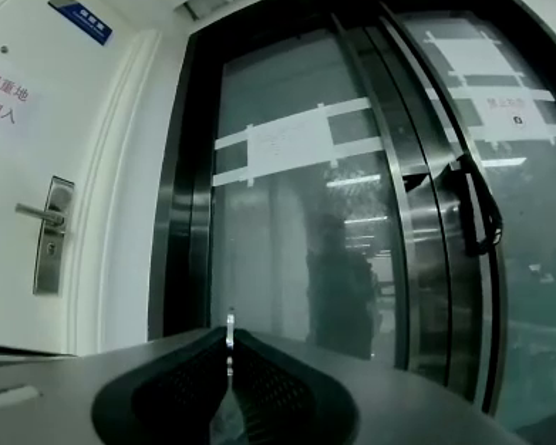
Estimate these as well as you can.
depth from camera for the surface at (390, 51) 27.6 inches
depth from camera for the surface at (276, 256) 26.8 inches
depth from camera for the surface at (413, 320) 18.3 inches
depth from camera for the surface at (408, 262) 19.7 inches
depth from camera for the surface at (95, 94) 20.1 inches
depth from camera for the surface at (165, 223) 27.6 inches
